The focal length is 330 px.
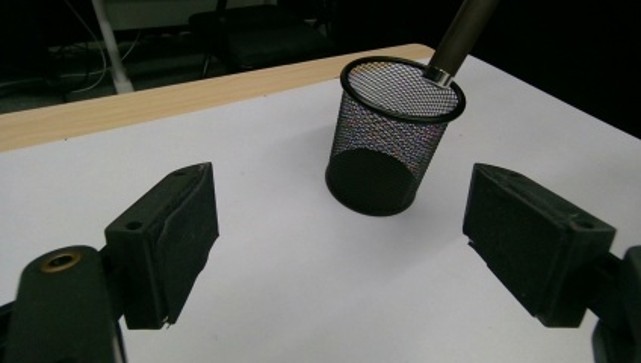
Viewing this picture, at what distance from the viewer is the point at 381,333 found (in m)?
0.20

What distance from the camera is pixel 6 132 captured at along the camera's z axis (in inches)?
12.44

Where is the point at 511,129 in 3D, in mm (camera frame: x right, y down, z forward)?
(237, -65, 404)

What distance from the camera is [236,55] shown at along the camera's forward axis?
96.4cm

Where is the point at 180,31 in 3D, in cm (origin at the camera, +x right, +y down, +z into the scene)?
(-81.6, -87.8, 190.0)

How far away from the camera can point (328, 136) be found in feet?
1.13

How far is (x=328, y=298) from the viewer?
21.6 cm

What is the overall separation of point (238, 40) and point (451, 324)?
1.02m

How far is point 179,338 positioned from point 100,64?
188.8 cm

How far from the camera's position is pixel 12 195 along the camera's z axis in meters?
0.24

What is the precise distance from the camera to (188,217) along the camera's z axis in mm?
82

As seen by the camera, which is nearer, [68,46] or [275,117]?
[275,117]

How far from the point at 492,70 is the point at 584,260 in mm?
556

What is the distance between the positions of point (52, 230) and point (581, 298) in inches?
11.27

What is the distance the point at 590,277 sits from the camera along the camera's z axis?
0.227 feet

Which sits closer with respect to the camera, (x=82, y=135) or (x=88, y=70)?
(x=82, y=135)
